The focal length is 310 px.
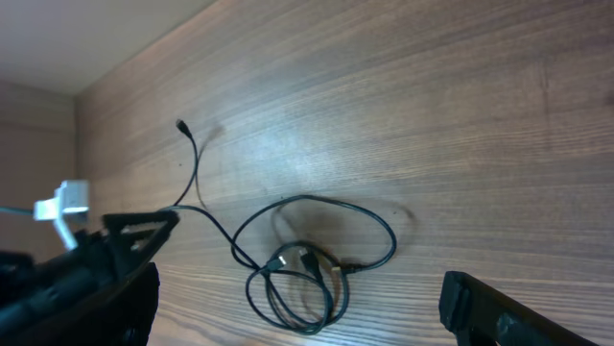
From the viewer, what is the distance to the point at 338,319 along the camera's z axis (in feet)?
1.417

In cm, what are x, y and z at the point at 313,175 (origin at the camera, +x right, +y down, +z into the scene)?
(1.4, 0.5, 46.3)

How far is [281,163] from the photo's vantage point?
1.627 ft

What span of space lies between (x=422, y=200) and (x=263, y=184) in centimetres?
25.4

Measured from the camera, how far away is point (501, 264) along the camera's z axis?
0.330 meters

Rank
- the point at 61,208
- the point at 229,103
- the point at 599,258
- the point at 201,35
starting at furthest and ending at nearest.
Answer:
the point at 201,35 > the point at 229,103 > the point at 61,208 > the point at 599,258

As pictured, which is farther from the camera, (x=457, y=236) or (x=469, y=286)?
(x=457, y=236)

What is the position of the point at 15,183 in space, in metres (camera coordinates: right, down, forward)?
(-0.752, 0.028, 0.804)

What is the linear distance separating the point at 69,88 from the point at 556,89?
43.90 inches

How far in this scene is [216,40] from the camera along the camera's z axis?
1.930 feet

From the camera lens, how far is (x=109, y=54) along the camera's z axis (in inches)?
29.29

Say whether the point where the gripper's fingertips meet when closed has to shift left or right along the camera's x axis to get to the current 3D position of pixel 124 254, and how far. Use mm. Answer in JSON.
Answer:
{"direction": "left", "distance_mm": 188}

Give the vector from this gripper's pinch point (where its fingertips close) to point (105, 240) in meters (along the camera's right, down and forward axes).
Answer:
(-0.210, 0.037, 0.231)

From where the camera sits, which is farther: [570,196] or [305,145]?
[305,145]

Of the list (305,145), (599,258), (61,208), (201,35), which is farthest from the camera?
(201,35)

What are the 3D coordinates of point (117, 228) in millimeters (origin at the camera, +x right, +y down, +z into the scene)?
(-196, 59, 324)

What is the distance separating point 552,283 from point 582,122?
0.160 meters

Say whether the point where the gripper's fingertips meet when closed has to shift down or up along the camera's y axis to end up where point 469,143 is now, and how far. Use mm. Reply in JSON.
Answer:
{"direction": "up", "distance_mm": 67}

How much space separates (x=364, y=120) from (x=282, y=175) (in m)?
0.156

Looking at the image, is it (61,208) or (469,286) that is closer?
(469,286)

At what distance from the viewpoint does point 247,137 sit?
538 mm

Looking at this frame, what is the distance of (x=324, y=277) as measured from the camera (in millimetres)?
449

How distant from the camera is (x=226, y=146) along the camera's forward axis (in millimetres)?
567

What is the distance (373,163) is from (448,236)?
0.126 meters

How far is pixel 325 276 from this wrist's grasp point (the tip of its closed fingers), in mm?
373

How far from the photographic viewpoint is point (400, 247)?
390 mm

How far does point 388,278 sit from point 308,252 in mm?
121
